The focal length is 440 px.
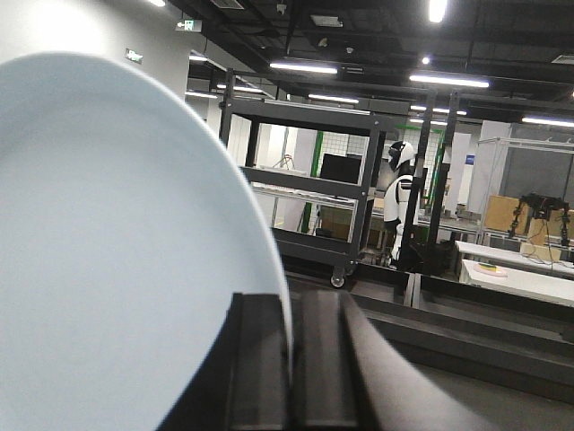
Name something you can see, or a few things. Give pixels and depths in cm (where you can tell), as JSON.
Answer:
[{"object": "dark wheeled rack", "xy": [309, 181]}, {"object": "plate", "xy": [117, 252], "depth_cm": 15.5}]

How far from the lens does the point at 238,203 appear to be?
0.442ft

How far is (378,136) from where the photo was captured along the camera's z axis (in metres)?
1.675

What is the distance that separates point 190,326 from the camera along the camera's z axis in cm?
14.6

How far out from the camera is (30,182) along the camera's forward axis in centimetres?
16.7

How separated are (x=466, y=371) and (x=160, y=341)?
98.7 cm

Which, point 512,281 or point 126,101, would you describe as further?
point 512,281

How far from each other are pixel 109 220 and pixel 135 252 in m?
0.016

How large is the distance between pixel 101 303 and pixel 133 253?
2.1 centimetres

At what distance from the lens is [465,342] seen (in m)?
0.982

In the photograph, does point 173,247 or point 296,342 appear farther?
point 173,247

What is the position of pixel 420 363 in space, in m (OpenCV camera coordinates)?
(0.300, 0.364, 1.002)

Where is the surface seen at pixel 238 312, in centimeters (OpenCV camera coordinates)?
(-1.1, 2.5, 9.9)

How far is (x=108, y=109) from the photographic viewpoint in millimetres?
154

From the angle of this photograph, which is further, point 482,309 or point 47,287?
point 482,309

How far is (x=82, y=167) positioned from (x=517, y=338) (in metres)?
1.296

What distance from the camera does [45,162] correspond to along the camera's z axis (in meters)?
0.166

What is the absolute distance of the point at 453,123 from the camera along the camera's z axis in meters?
2.129
